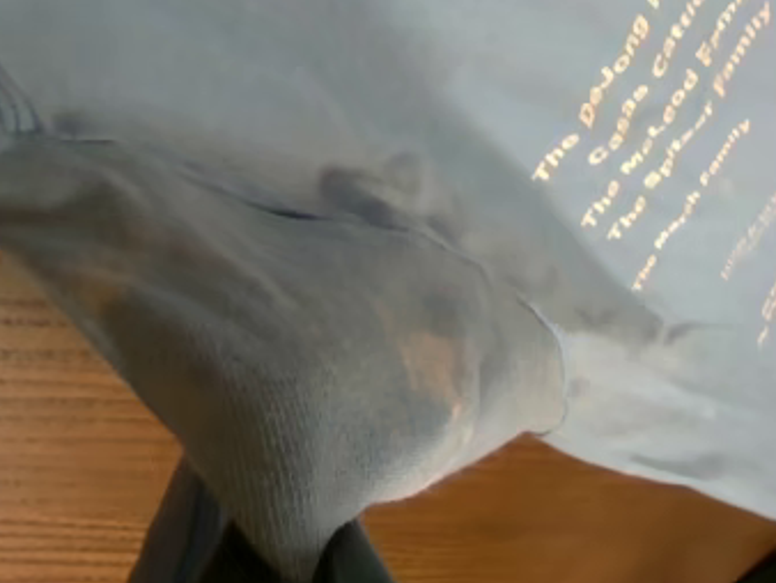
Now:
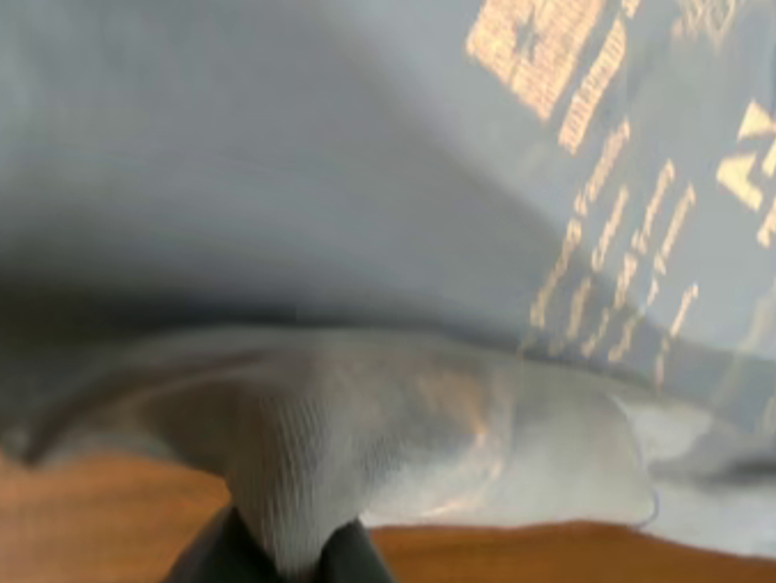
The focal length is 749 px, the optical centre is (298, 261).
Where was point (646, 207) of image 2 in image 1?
[719, 15]
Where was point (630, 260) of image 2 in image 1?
[691, 72]
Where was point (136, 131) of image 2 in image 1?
out of view
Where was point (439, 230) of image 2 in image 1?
out of view
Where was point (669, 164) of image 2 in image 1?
out of view
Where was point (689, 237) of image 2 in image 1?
[753, 63]
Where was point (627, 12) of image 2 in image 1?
out of view
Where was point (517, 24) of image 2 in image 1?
out of view
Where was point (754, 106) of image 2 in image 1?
out of view
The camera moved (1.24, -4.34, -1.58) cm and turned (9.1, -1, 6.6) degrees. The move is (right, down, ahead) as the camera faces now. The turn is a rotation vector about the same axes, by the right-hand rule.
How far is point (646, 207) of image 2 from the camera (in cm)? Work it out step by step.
Same point in image 1: (719, 15)
Lens distortion: small
With the camera's turn undone = (719, 15) rotated by (-9.1, 1, -6.6) degrees = (694, 94)
Disparity in y = 94 - 207 = -113 px
Pixels from centre = 94 - 261 = -167 px
Depth = (focal length * move down - pixels from centre * move ahead) / disparity = (749 * (-4.34) - (-167) * (-1.58)) / (-113) = (-3250.66 - 263.86) / (-113) = -3514.52 / (-113) = 31.1 cm
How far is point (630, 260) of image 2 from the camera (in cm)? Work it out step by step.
Same point in image 1: (691, 72)
Lens distortion: small
With the camera's turn undone = (691, 72) rotated by (-9.1, 1, -6.6) degrees = (678, 150)
Disparity in y = 150 - 260 = -110 px
Pixels from centre = 150 - 261 = -111 px
Depth = (focal length * move down - pixels from centre * move ahead) / disparity = (749 * (-4.34) - (-111) * (-1.58)) / (-110) = (-3250.66 - 175.38) / (-110) = -3426.04 / (-110) = 31.1 cm
